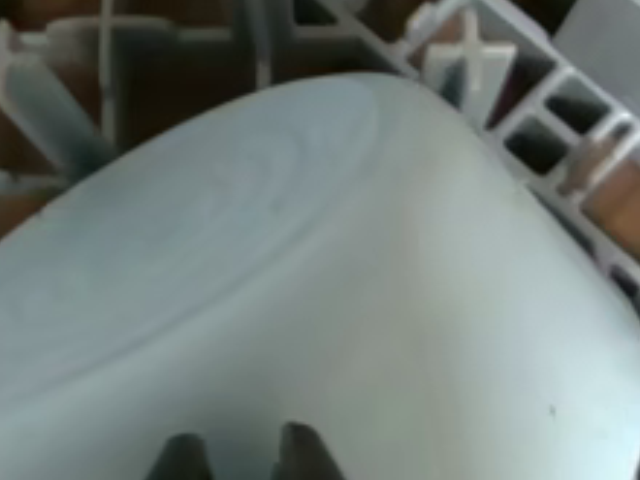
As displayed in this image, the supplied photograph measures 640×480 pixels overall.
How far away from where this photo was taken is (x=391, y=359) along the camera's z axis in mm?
120

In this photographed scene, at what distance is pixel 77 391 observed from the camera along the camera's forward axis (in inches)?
4.69

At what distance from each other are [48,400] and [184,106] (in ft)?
0.41

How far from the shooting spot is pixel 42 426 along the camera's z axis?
11.8cm

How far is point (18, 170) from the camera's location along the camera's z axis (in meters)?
0.22

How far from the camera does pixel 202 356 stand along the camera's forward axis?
118 mm

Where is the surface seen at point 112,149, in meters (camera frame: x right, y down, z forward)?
(-0.045, -0.019, 0.198)

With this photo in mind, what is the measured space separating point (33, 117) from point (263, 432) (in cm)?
8.4

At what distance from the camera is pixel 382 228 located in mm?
122

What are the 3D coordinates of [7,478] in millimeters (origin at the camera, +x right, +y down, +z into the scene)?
(-40, 30, 118)

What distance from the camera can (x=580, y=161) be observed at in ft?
0.72

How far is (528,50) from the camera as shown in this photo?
0.23 m

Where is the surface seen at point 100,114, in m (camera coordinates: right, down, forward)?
(-0.055, -0.031, 0.229)

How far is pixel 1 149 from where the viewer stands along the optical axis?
0.23 meters
